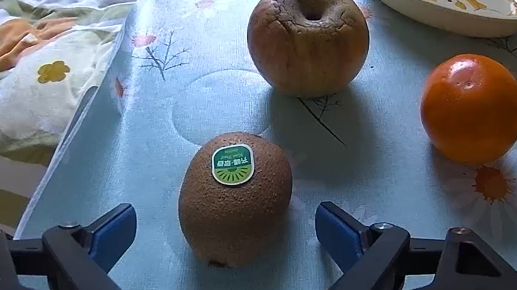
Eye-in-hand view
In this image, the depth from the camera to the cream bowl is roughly 0.208 metres.
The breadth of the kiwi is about 0.046 metres.
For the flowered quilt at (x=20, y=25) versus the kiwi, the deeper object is the flowered quilt.
